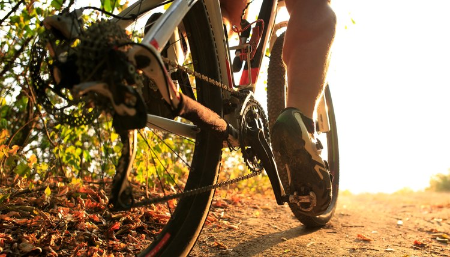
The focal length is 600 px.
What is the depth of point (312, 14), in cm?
139.8
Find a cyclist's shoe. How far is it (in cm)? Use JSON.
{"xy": [301, 161], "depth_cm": 135.5}
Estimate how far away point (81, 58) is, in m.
1.008
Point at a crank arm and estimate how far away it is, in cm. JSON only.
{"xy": [267, 161], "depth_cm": 141.4}
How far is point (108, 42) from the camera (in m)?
1.009
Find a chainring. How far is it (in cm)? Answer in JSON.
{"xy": [248, 117], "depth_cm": 141.4}
